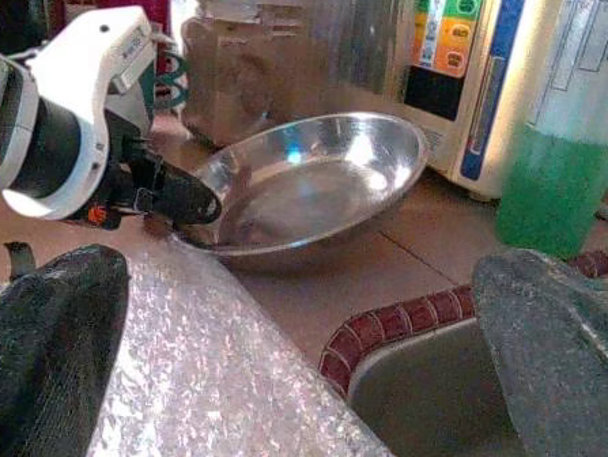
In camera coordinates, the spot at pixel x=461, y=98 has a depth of 42.5 cm.
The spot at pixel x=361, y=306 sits 30.4 cm from the camera.
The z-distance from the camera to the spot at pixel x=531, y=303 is 8.4 cm.
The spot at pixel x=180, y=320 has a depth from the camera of 24.2 cm.
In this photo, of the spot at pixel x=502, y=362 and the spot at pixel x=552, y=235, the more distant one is the spot at pixel x=552, y=235.
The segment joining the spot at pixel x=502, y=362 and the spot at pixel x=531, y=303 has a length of 1.5 cm.
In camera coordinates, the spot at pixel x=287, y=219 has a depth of 34.4 cm.
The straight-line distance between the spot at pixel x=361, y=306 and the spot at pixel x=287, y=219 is 7.6 cm.
